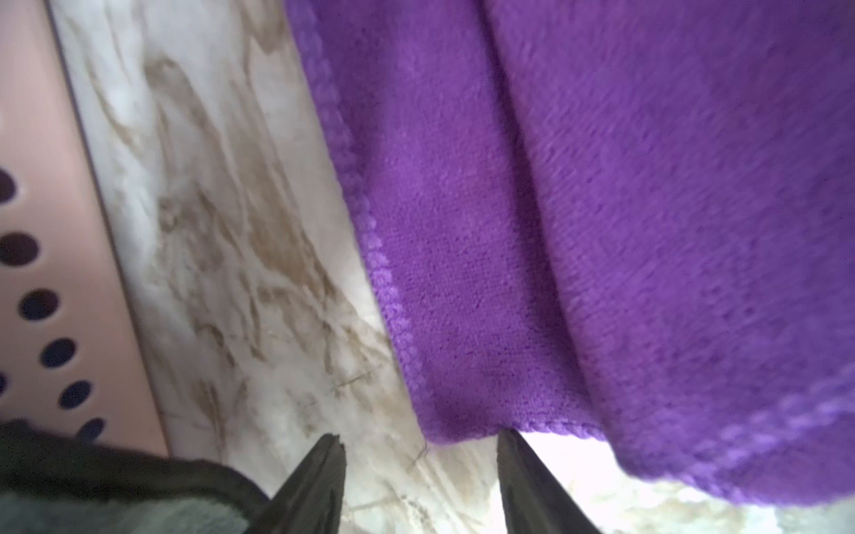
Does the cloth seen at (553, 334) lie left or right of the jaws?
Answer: Right.
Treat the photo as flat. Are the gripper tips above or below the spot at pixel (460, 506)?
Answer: Above.
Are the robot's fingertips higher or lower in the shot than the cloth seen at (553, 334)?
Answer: Lower.
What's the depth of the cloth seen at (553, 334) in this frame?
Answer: 8.1 centimetres.
